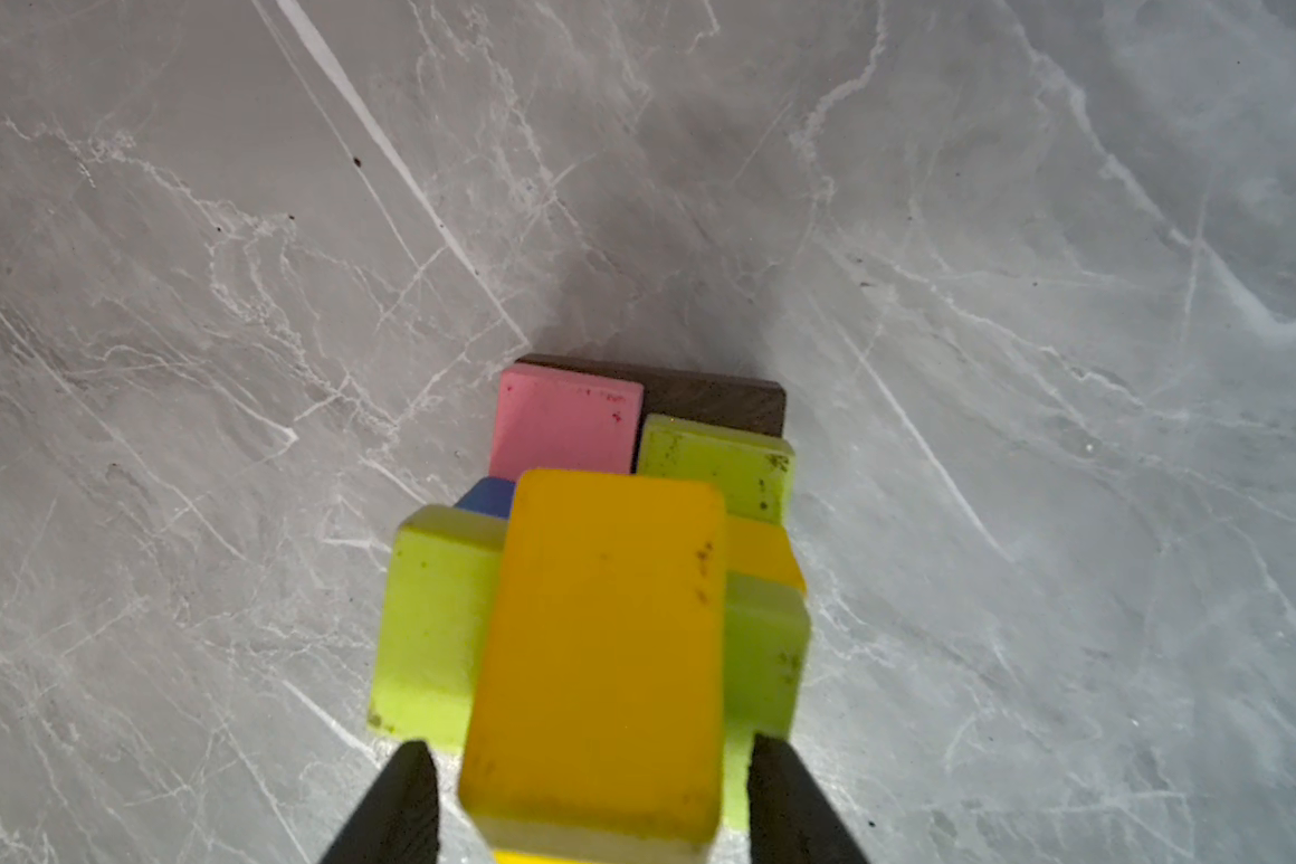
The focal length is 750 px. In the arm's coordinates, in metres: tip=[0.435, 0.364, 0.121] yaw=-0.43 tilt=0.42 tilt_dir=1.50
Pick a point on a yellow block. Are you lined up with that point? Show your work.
Yellow block: at (590, 765)
Going straight down, the gripper lands at: (585, 779)
Offset right in the picture ≈ 0.003 m
Offset up in the picture ≈ 0.009 m
Picture right, in the arm's axes = (cos(yaw), sin(yaw)) = (cos(-0.43), sin(-0.43)) = (0.909, -0.417)
Picture up, in the arm's axes = (-sin(yaw), cos(yaw)) = (0.417, 0.909)
Move = offset right × picture right + offset up × picture up = 0.003 × (0.909, -0.417) + 0.009 × (0.417, 0.909) = (0.006, 0.007) m
Target = tip + move = (0.435, 0.364) + (0.006, 0.007) = (0.441, 0.371) m
Length of the move = √(0.006² + 0.007²) = 0.009 m
Lined up (within 0.02 m)? 0.009 < 0.02, so yes
